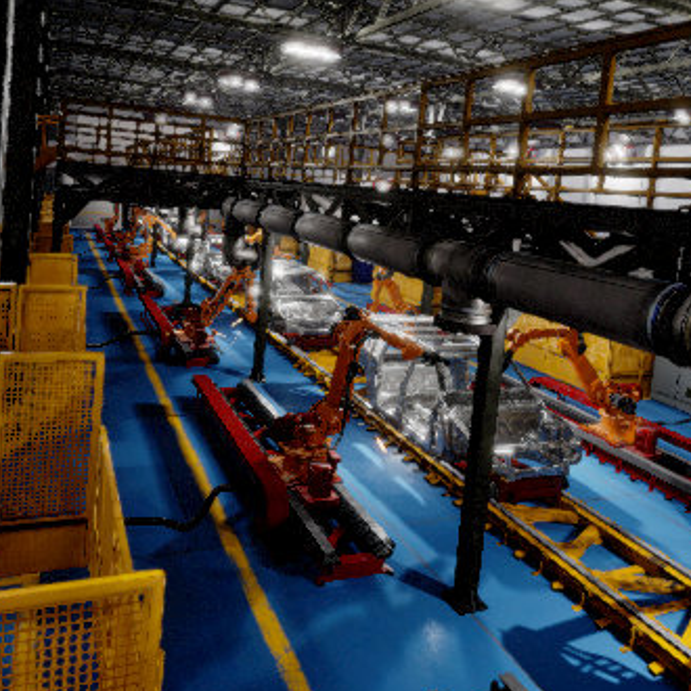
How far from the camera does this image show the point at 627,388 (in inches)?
461

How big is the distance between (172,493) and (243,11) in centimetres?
1533

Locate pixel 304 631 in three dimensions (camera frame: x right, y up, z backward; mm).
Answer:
(-389, -2578, -6797)

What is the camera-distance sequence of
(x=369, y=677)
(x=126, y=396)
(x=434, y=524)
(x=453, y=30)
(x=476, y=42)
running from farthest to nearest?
(x=476, y=42)
(x=453, y=30)
(x=126, y=396)
(x=434, y=524)
(x=369, y=677)

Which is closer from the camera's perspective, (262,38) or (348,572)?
(348,572)

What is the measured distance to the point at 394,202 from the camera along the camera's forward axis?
27.7 ft

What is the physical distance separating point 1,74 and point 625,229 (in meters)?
4.57

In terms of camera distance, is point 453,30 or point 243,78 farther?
point 243,78

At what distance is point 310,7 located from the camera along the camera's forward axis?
17662 millimetres

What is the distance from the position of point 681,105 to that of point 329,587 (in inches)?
224

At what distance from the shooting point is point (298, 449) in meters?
8.88

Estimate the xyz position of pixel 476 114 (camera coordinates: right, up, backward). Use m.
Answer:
(7.36, 13.14, -36.15)

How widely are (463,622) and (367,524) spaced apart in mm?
1446

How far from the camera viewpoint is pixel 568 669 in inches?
263

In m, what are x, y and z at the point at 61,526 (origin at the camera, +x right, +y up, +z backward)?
(-2.90, -1.77, -7.21)

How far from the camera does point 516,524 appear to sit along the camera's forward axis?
28.8 ft

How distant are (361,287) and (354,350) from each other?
20.2 metres

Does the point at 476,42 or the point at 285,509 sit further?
the point at 476,42

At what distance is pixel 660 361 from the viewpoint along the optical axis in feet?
50.9

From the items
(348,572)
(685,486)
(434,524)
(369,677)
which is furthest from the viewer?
(685,486)

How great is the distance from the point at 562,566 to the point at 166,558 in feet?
14.2

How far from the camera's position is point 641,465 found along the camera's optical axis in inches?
428

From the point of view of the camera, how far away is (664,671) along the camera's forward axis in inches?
265
